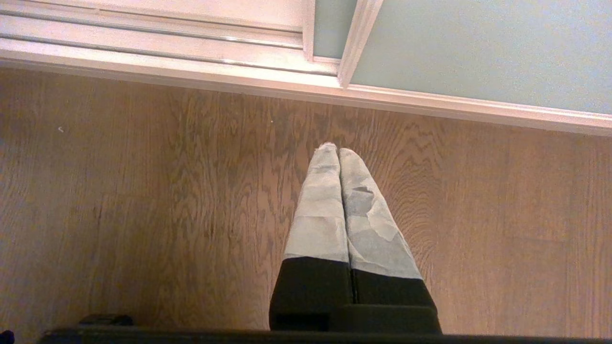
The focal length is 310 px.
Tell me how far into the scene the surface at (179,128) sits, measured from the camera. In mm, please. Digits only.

580

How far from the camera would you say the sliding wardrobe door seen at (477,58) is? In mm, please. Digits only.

371

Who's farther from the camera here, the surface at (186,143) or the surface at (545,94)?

surface at (186,143)

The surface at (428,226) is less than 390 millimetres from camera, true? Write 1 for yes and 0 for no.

0

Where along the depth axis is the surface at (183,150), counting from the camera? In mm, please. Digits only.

579

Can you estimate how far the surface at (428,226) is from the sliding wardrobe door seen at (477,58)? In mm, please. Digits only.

325

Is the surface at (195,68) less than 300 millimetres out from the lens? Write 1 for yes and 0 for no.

0

